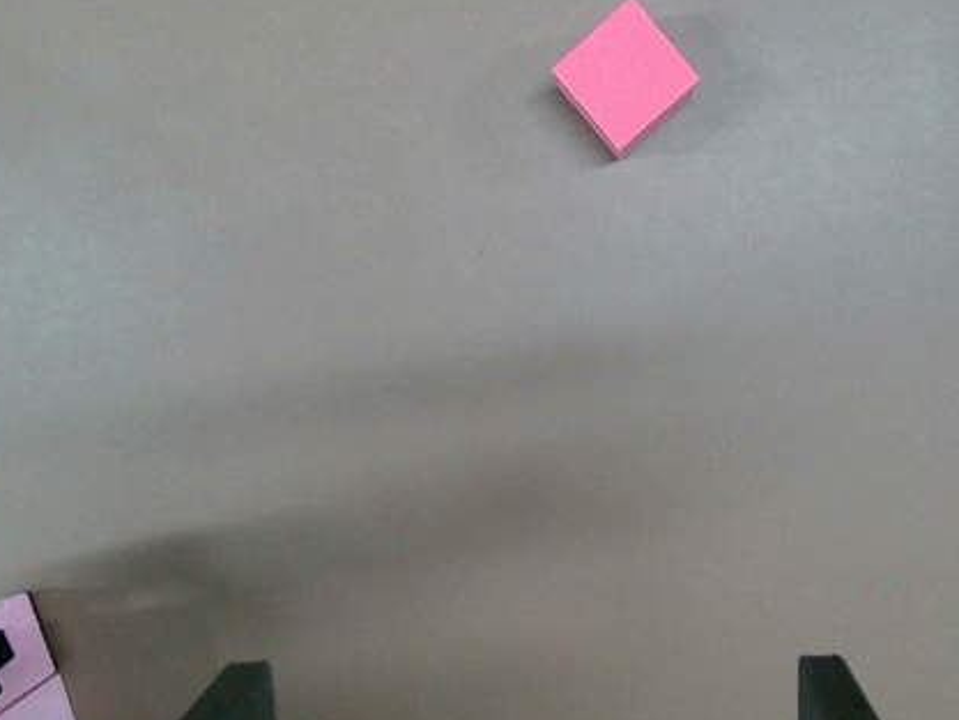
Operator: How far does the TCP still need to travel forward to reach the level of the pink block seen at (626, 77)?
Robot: 34.7 centimeters.
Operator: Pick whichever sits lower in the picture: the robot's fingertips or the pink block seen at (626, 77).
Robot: The robot's fingertips.
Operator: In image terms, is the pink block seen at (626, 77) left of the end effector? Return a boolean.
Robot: False
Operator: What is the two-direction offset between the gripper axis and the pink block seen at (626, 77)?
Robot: Right 2.9 centimeters and up 16.9 centimeters.
